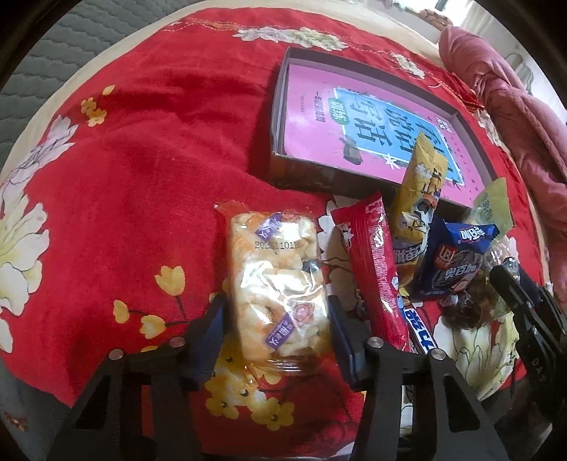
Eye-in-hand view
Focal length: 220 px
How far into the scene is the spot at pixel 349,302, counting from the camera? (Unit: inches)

It's about 5 inches away.

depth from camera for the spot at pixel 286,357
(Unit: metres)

0.09 metres or so.

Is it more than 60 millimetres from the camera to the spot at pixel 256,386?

yes

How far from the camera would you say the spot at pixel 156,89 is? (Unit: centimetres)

16 centimetres, roughly.

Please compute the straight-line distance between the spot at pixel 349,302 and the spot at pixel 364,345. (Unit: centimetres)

About 6 centimetres apart.

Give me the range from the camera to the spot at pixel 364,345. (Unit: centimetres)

Approximately 7 centimetres.

